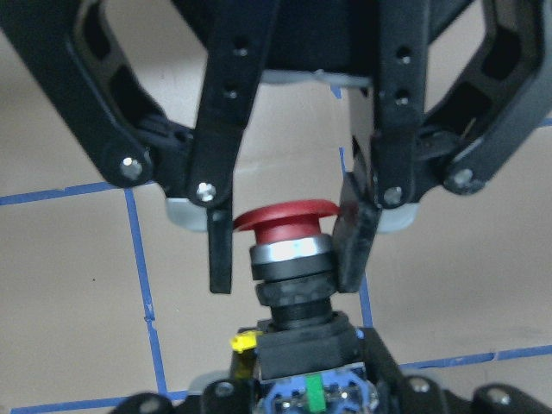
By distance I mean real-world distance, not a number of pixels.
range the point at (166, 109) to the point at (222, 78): 37 cm
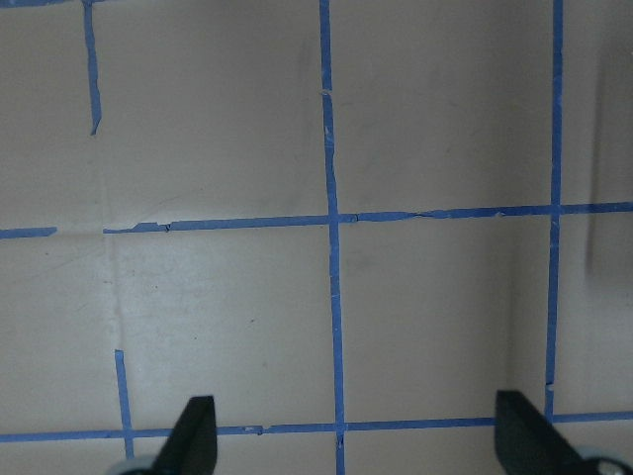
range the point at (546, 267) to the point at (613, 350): 12 cm
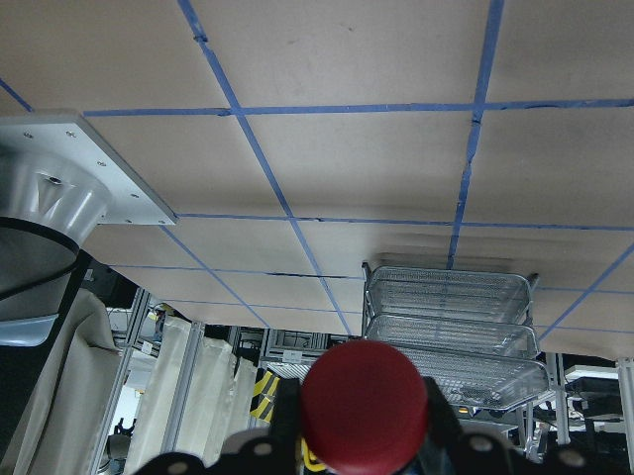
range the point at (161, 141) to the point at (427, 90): 31 cm
